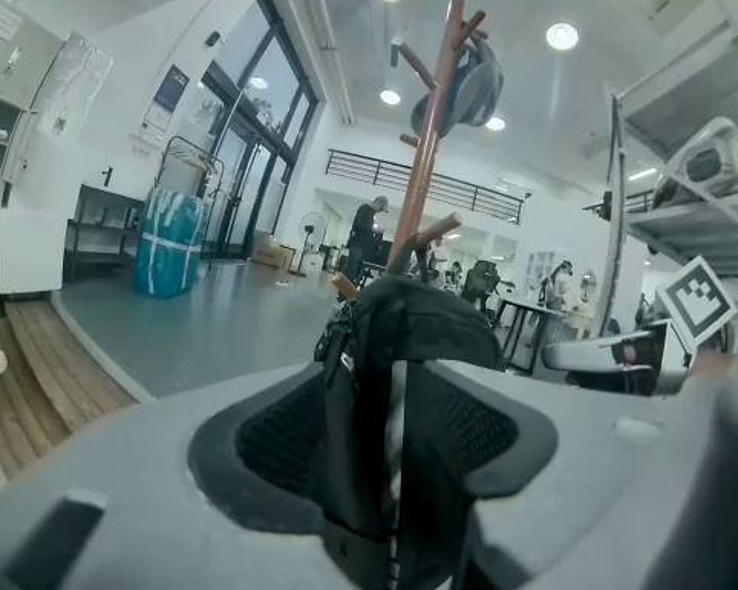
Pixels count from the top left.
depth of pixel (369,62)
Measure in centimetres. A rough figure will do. Approximately 341 centimetres.
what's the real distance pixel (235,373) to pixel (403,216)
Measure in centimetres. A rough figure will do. About 139 centimetres, straight-line.
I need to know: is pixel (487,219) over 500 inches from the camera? no
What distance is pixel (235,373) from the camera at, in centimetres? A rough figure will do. That's 126 centimetres.
